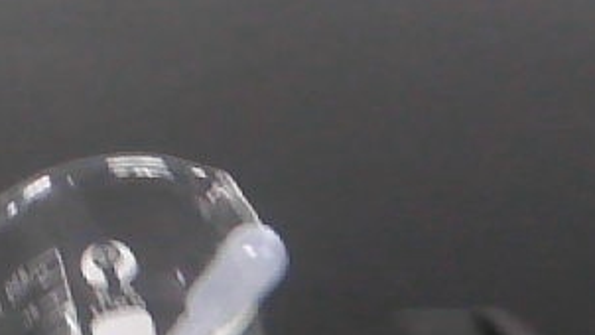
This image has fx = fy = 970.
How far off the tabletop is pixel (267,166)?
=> about 0.000 m
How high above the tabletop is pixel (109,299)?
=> about 0.046 m
